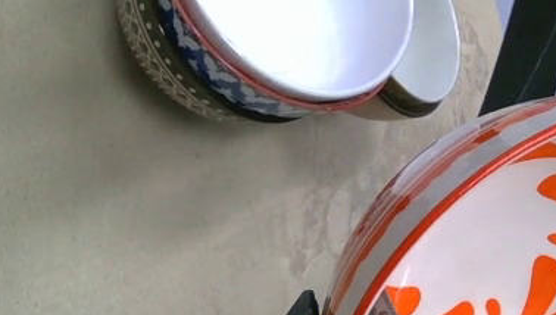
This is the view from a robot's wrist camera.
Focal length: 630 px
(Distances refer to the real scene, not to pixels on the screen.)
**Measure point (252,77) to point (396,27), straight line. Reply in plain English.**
Roughly 8.0cm.

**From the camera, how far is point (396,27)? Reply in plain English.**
Looks like 28.2cm.

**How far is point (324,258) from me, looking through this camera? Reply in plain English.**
It's roughly 38.6cm from the lens.

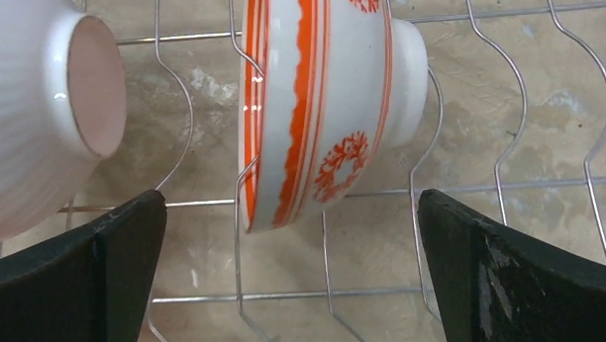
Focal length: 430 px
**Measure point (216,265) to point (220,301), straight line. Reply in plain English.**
Roughly 1.9cm.

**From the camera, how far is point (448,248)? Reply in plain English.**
Looks like 12.4cm.

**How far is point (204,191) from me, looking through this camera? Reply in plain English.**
It's roughly 24.0cm from the lens.

